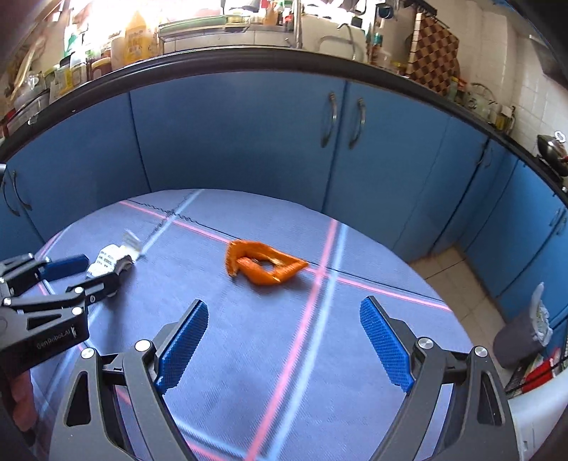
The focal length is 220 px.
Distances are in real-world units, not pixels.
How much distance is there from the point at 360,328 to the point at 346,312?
0.017 m

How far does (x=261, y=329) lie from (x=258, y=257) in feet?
0.199

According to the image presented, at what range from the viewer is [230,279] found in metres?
0.169

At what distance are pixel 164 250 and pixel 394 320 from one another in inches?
7.55

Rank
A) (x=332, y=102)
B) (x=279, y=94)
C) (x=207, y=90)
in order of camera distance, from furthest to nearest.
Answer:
(x=332, y=102) → (x=279, y=94) → (x=207, y=90)

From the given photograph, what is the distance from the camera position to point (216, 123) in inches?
12.10

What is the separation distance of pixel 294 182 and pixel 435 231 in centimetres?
79.6

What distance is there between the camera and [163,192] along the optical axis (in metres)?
0.245

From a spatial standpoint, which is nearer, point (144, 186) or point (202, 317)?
point (202, 317)

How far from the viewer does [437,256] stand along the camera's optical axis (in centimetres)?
103.7

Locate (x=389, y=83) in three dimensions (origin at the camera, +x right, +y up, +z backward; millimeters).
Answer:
(217, 325, -323)

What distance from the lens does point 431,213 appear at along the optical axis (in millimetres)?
716

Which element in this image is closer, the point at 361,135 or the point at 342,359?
the point at 342,359

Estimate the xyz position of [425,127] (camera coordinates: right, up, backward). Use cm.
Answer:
(36.3, 29.3, -41.5)

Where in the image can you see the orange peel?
(261, 265)

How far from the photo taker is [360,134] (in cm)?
38.4

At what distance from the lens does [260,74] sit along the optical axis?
268 millimetres

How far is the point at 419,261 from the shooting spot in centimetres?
100.4

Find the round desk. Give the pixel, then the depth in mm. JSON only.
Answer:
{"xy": [320, 355], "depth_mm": 132}

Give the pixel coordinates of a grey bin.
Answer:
(520, 337)
